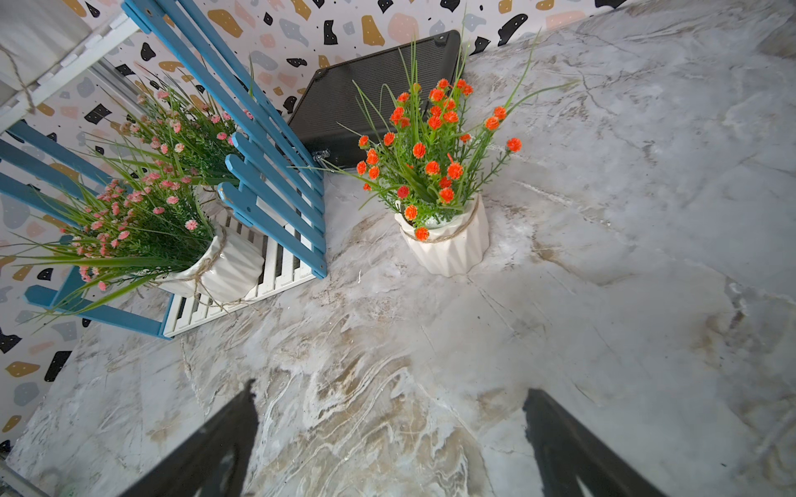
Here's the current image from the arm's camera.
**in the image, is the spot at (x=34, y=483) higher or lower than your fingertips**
Lower

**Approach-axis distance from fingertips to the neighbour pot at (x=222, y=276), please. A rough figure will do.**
25 cm

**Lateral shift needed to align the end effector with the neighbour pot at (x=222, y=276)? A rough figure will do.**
Left: 22 cm

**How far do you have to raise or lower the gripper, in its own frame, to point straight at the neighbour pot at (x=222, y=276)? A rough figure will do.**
Down: 11 cm

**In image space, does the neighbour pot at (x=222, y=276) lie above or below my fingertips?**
Above

